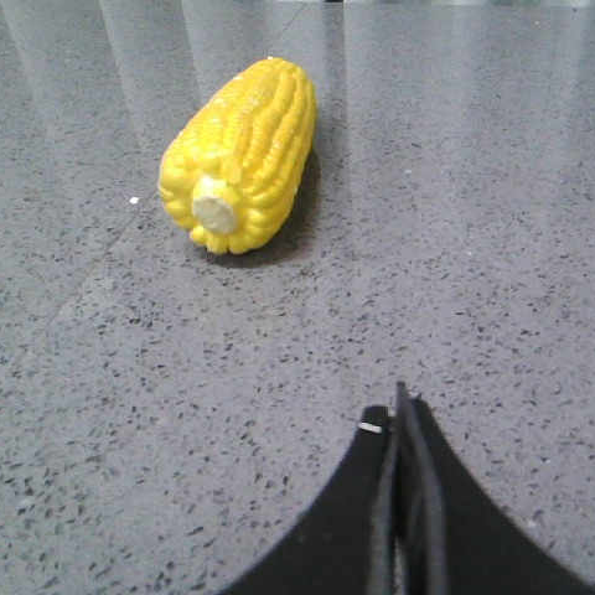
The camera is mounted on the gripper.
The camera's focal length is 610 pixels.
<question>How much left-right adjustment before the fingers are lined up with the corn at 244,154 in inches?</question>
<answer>Left: 2.2 inches.</answer>
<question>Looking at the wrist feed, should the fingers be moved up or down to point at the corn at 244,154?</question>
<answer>Up.</answer>
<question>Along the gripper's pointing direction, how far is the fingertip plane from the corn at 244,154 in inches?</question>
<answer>5.1 inches.</answer>
